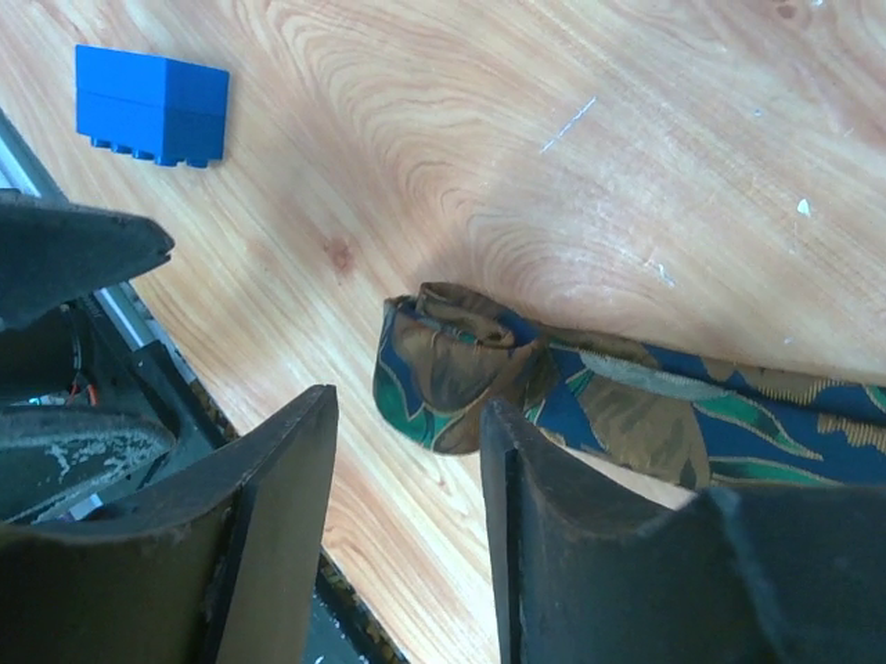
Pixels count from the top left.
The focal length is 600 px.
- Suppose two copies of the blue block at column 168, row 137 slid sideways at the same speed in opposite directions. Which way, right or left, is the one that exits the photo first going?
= left
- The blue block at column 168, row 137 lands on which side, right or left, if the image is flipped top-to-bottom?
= left
